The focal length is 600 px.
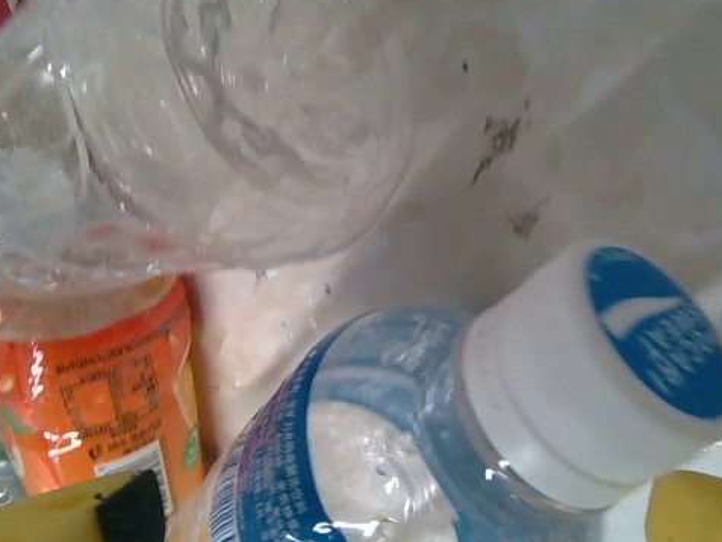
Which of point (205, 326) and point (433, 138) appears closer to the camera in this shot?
point (433, 138)

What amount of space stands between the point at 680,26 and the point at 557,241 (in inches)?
1.62

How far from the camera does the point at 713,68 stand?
84 mm

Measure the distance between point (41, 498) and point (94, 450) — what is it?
4.11 inches

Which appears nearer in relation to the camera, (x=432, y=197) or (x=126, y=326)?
(x=432, y=197)

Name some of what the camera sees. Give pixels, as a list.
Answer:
- clear crushed bottle [189, 88]
- blue-labelled bottle [356, 467]

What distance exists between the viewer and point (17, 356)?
0.535ft

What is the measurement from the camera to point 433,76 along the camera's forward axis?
116mm

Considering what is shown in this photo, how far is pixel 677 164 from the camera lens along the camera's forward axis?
9.2 cm

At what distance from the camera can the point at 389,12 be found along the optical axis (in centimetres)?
11.8

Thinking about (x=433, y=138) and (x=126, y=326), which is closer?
(x=433, y=138)

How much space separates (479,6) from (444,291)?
0.193ft

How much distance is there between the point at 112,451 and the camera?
0.183 m

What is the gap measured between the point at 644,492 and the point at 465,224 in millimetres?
66

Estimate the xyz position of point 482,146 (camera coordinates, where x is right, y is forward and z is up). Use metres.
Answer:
(0.024, 0.114, 0.024)

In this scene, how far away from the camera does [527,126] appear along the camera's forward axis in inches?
4.20

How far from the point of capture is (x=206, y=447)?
0.243 metres

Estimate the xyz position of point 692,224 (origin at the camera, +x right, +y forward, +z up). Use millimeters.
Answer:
(54, 93, 8)
